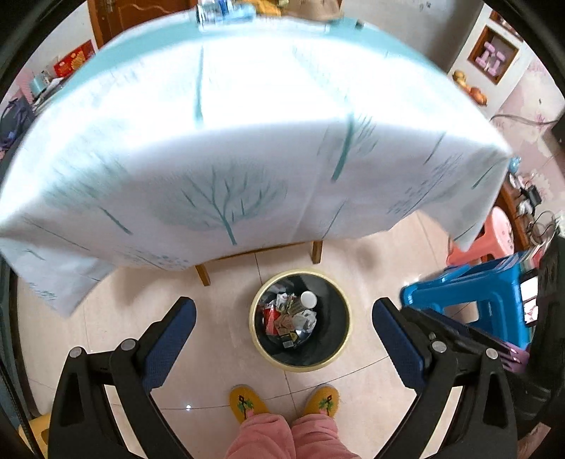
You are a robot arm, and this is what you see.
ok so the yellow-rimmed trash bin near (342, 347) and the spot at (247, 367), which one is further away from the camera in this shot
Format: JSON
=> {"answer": "spot at (247, 367)"}
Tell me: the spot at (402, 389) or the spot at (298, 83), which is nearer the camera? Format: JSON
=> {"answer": "spot at (298, 83)"}
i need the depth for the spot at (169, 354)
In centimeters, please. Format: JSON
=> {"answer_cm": 8.1}
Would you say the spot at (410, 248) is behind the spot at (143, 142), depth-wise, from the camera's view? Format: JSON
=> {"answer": true}
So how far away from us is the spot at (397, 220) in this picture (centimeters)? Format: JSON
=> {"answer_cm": 27.4}
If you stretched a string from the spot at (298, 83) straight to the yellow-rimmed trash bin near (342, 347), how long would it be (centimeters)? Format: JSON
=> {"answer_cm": 48.6}
